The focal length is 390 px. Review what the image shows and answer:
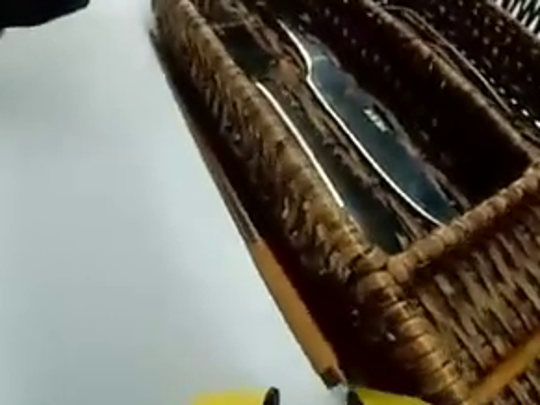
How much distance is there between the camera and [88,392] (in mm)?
122

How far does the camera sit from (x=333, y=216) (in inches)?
4.05

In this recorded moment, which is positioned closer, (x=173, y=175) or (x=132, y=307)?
(x=132, y=307)

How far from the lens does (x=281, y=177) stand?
0.122m

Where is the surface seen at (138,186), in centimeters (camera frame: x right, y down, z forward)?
(-6.0, -0.8, 17.2)

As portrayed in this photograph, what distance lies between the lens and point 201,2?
24.1 centimetres

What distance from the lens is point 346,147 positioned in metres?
0.170

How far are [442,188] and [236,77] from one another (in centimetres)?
9.7

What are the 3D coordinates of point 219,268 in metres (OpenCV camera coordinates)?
(-0.020, 0.025, 0.150)

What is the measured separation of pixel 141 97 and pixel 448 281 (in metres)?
0.176

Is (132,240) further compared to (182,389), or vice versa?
(132,240)

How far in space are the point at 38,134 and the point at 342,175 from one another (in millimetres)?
166

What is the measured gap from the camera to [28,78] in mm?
221

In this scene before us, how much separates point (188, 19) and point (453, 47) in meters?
0.161

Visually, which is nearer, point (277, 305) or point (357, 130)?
point (277, 305)

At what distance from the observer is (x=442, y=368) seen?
0.079 m

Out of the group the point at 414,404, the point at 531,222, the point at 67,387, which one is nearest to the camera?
the point at 414,404

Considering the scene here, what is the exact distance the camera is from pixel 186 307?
0.142 m

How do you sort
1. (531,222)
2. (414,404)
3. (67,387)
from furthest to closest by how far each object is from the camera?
(531,222)
(67,387)
(414,404)

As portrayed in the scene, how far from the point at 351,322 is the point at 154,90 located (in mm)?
161

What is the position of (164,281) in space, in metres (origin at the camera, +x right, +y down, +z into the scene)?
(-0.041, 0.030, 0.147)

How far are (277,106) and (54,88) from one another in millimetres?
144

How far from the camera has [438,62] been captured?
0.484 ft
